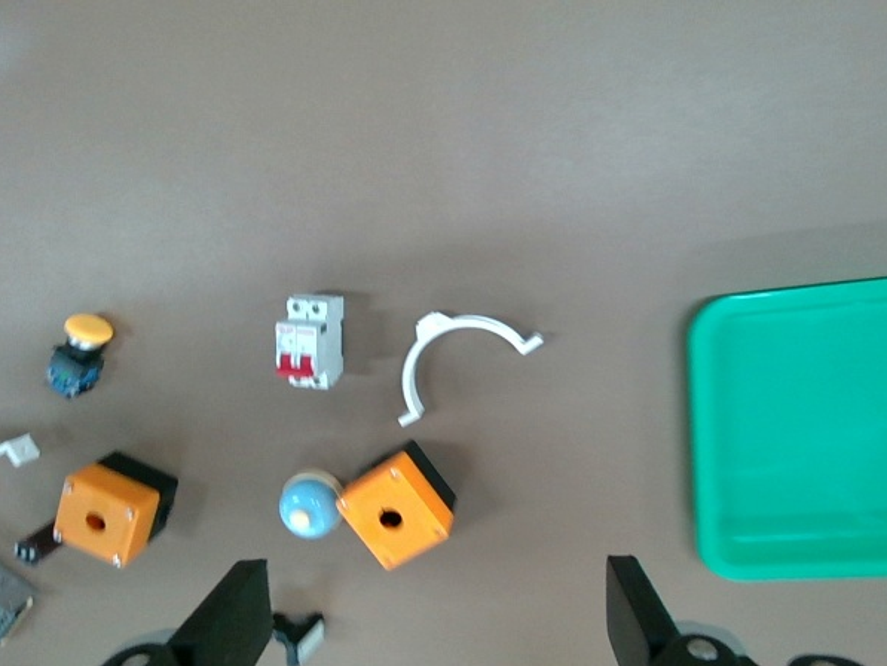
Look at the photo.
fingertip distance (the green tray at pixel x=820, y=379) - 0.450 m.
